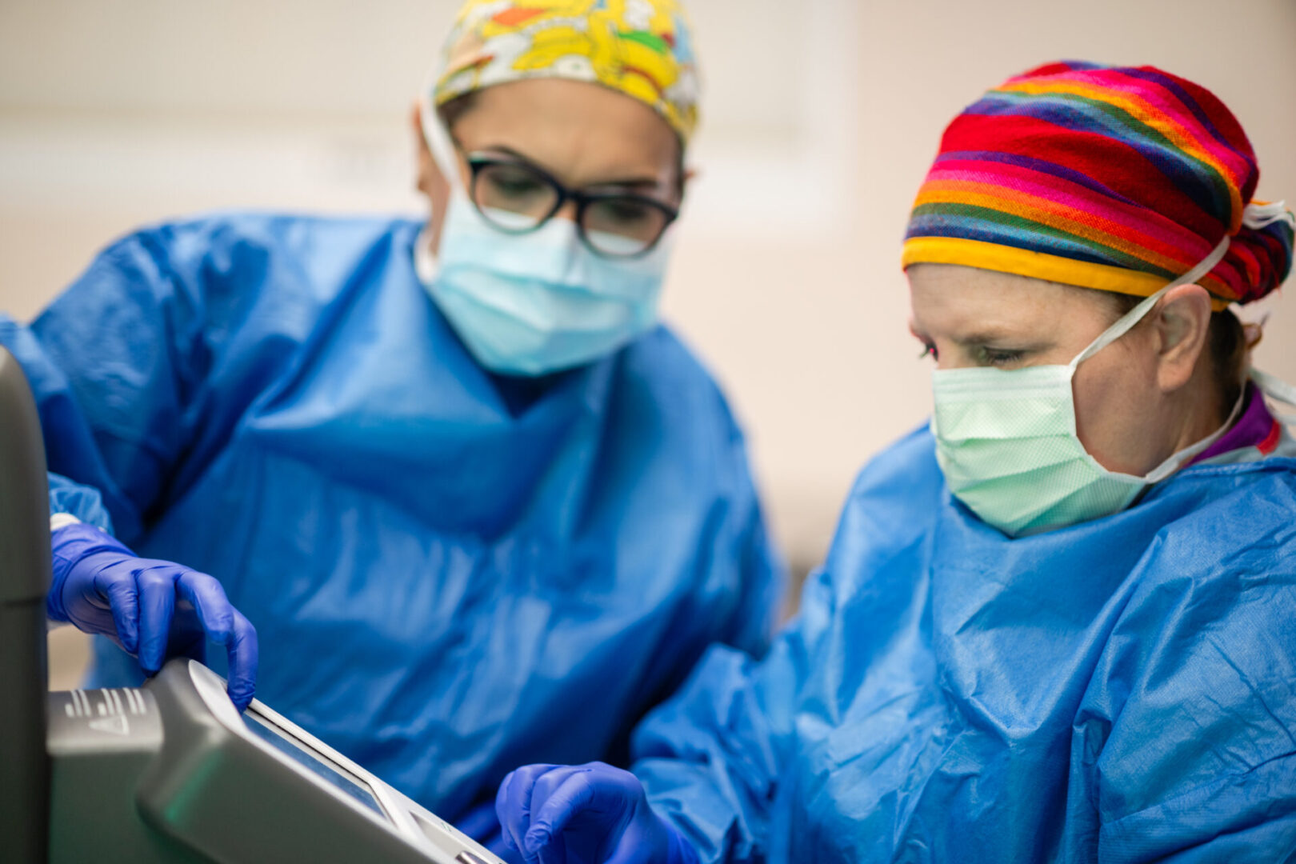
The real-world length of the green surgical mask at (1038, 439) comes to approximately 20.4 cm.
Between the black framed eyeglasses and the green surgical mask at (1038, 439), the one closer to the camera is the green surgical mask.
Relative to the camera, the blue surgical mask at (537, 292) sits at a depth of 95.9 cm.
